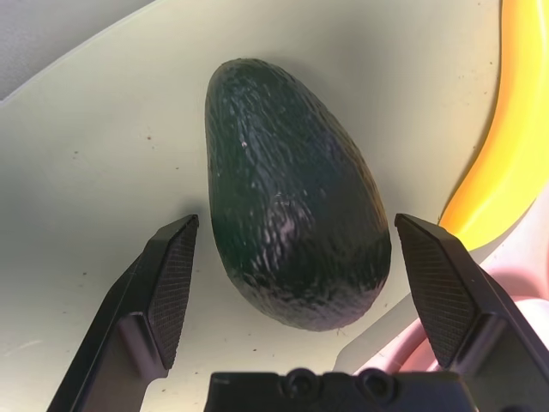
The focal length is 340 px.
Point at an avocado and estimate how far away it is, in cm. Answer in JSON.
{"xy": [292, 193], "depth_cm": 9.6}
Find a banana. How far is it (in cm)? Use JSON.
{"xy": [505, 129], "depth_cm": 18.0}
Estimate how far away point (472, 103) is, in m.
0.182
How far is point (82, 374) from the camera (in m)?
0.062
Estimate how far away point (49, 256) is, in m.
0.125
